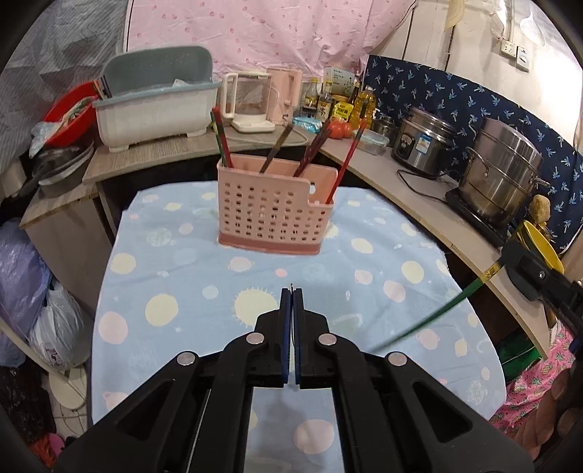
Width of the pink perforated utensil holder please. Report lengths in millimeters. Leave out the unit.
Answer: 179
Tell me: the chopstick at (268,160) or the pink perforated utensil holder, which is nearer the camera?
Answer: chopstick
